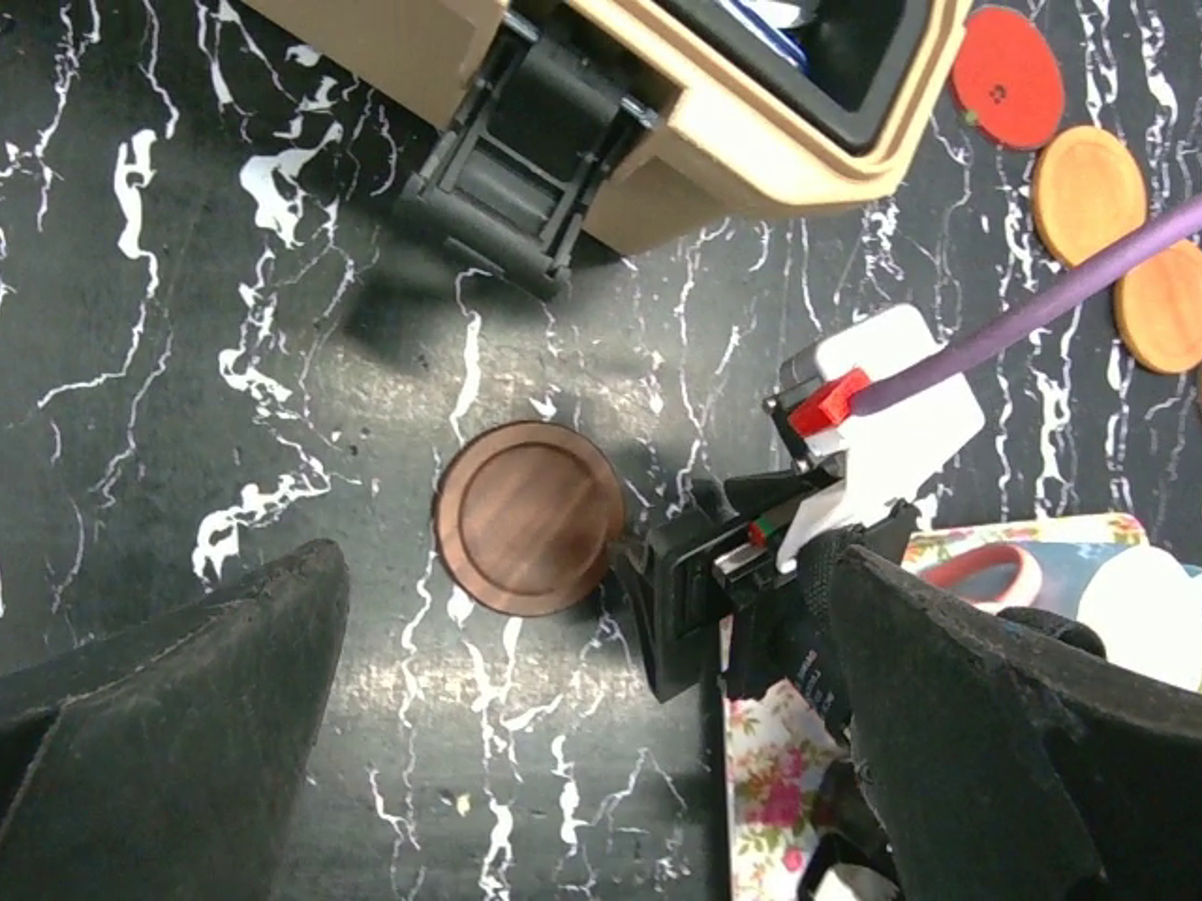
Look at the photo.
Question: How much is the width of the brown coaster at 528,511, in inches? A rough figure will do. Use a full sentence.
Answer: The span of the brown coaster at 528,511 from edge to edge is 3 inches.

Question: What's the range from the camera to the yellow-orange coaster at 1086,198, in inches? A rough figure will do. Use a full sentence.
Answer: The z-distance from the camera to the yellow-orange coaster at 1086,198 is 19 inches.

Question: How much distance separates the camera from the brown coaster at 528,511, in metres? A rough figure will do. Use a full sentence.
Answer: From the lens, the brown coaster at 528,511 is about 0.37 metres away.

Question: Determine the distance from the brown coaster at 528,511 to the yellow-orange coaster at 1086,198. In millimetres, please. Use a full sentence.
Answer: From the brown coaster at 528,511 to the yellow-orange coaster at 1086,198 it is 396 millimetres.

